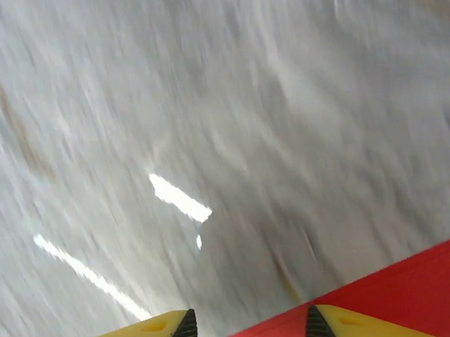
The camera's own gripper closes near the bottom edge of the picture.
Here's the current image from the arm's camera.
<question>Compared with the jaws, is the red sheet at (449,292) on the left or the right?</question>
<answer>right</answer>
